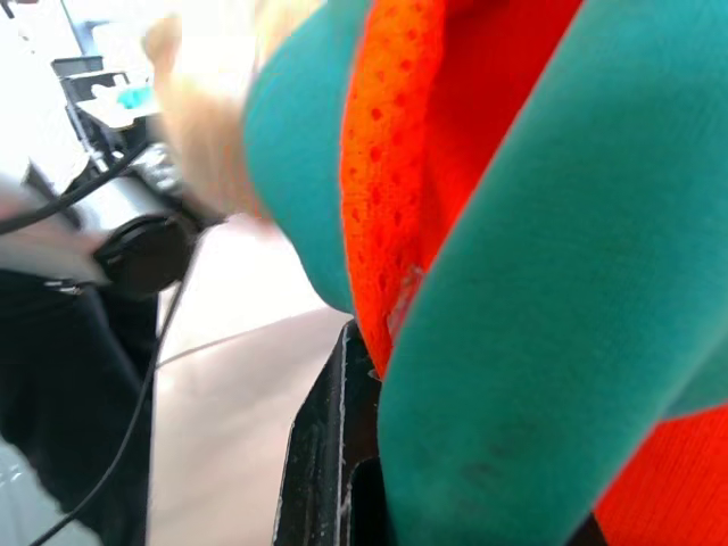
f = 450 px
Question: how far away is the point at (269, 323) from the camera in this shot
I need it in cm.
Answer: 40.8

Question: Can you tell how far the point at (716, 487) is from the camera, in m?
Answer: 0.077

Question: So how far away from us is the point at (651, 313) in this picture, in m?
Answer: 0.047

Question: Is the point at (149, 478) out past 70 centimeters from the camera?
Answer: No.

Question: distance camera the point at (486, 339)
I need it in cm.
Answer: 5.2

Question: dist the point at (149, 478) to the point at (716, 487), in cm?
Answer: 30.8

